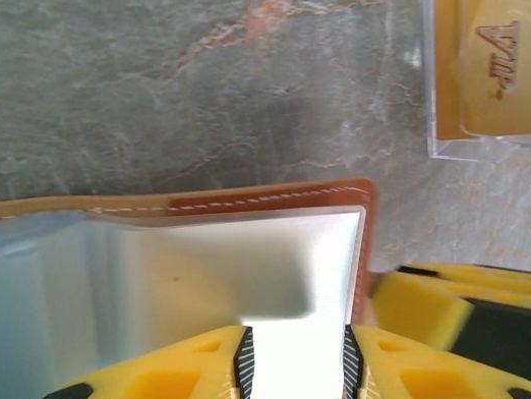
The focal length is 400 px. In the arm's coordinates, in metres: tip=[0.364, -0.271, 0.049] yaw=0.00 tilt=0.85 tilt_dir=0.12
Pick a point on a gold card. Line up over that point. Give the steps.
Gold card: pixel (507, 53)
Going straight down, the gripper lands at: (261, 321)
Gap right in the picture ≈ 0.136 m
Gap up in the picture ≈ 0.060 m
Picture right, in the arm's axes = (cos(yaw), sin(yaw)) = (cos(0.00), sin(0.00)) = (1.000, 0.000)
Picture up, in the arm's axes = (-sin(yaw), cos(yaw)) = (0.000, 1.000)
Move = gap right × picture right + gap up × picture up = 0.136 × (1.000, 0.000) + 0.060 × (0.000, 1.000) = (0.136, 0.060) m
Goal = tip + move = (0.364, -0.271) + (0.136, 0.060) = (0.500, -0.211) m
Length of the move = √(0.136² + 0.060²) = 0.149 m
Lined up already (within 0.02 m)? 0.149 ≥ 0.02, so no
